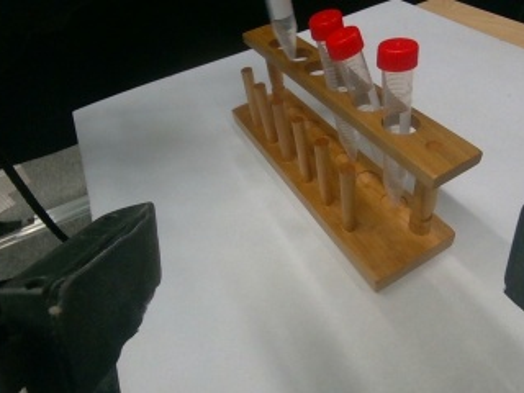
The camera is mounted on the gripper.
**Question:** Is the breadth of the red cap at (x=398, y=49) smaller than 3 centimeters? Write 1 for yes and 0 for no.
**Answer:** 1

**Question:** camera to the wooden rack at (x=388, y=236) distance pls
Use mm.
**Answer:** 243

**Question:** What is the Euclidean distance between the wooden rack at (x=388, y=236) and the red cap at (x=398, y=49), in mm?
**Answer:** 120

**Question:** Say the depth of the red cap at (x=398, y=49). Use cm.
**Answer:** 17.9

